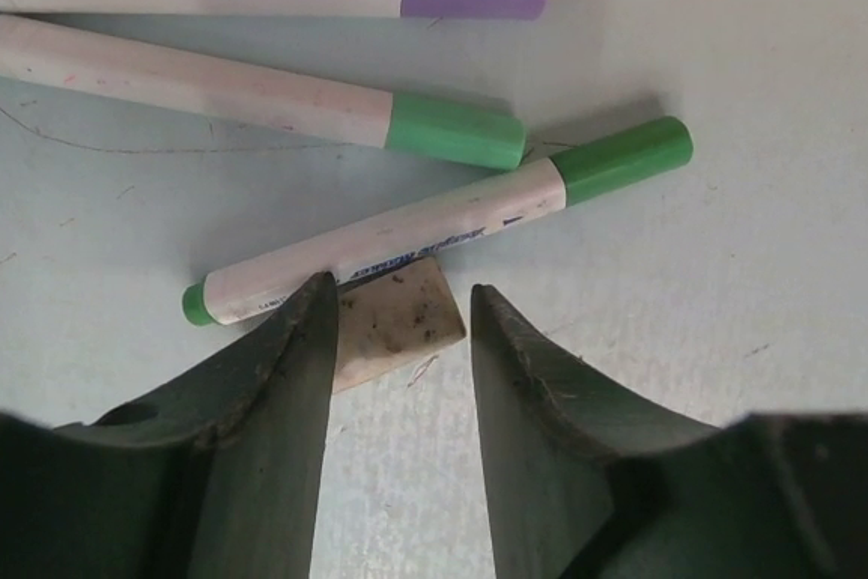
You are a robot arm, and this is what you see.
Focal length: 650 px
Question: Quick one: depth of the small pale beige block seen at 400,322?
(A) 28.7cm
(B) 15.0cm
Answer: B

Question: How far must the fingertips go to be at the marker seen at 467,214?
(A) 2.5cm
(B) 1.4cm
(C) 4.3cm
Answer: A

